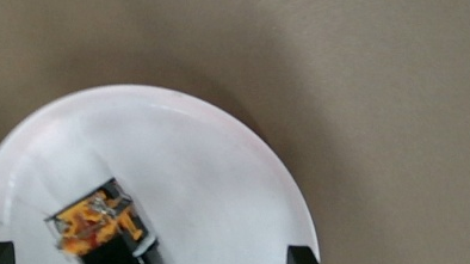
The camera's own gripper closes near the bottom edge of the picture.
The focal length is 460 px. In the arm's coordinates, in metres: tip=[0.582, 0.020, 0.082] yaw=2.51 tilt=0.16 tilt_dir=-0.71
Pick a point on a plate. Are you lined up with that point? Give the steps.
Plate: pixel (206, 158)
Where the gripper would land: (186, 187)
Offset right in the image ≈ 0.011 m
Offset up in the image ≈ 0.017 m
Image right, in the arm's axes = (cos(yaw), sin(yaw)) = (cos(2.51), sin(2.51)) = (-0.807, 0.590)
Image up, in the arm's axes = (-sin(yaw), cos(yaw)) = (-0.590, -0.807)
Move = offset right · image right + offset up · image up = 0.011 · (-0.807, 0.590) + 0.017 · (-0.590, -0.807) = (-0.019, -0.007) m
New position = tip + move = (0.582, 0.020) + (-0.019, -0.007) = (0.563, 0.013) m
Distance to move = √((-0.019)² + (-0.007)²) = 0.02025 m
Lined up (within 0.02 m)? 0.02025 ≥ 0.02, so no
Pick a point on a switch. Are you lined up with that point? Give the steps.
Switch: pixel (110, 249)
Where the gripper would land: (186, 187)
Offset right in the image ≈ -0.034 m
Offset up in the image ≈ -0.024 m
Image right, in the arm's axes = (cos(yaw), sin(yaw)) = (cos(2.51), sin(2.51)) = (-0.807, 0.590)
Image up, in the arm's axes = (-sin(yaw), cos(yaw)) = (-0.590, -0.807)
Move = offset right · image right + offset up · image up = -0.034 · (-0.807, 0.590) + (-0.024) · (-0.590, -0.807) = (0.042, -0.001) m
New position = tip + move = (0.582, 0.020) + (0.042, -0.001) = (0.624, 0.019) m
Distance to move = √(0.042² + (-0.001)²) = 0.042 m
Lined up (within 0.02 m)? 0.042 ≥ 0.02, so no
